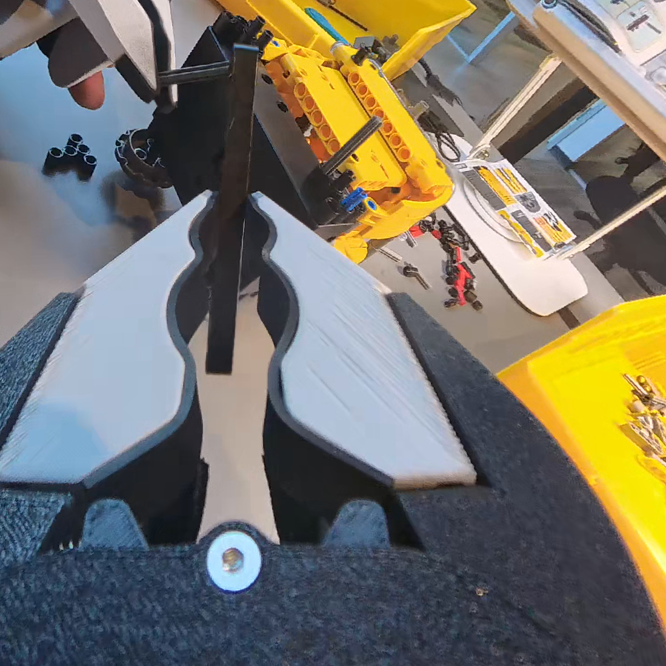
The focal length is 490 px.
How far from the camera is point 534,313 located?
46.6 centimetres

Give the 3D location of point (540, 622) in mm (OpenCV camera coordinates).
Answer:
(19, 27, 58)

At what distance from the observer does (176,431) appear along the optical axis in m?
0.070

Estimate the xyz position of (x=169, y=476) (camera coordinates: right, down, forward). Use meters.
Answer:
(-0.024, 0.020, 0.073)

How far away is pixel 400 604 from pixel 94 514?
3.5cm

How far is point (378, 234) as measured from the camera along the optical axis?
0.695 ft

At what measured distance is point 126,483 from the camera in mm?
66

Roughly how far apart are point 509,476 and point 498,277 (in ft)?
1.369

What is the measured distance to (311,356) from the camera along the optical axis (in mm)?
84

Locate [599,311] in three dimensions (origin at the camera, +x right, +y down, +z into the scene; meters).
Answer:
(0.264, -0.031, 0.565)

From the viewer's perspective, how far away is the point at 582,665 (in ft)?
0.183

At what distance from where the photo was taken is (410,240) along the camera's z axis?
402mm

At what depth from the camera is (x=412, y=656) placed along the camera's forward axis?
0.053 meters

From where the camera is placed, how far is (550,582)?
0.065 m
